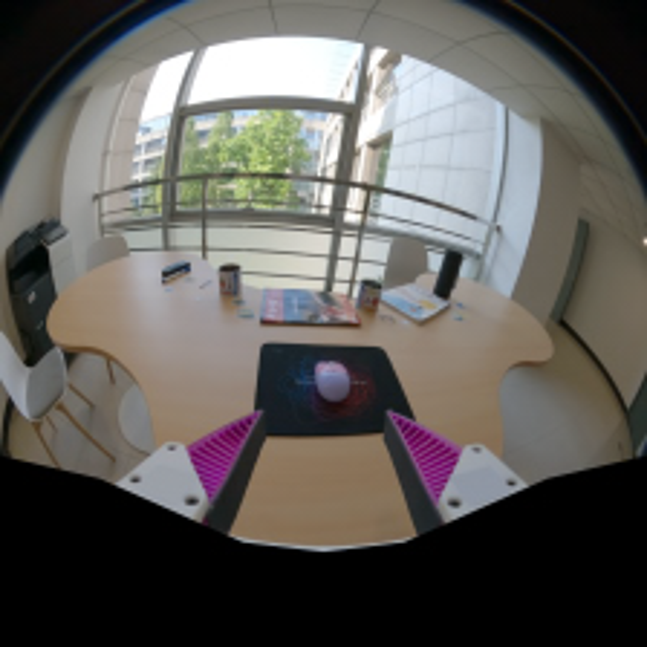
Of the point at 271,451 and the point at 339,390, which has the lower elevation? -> point at 271,451
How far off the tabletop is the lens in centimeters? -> 36.4
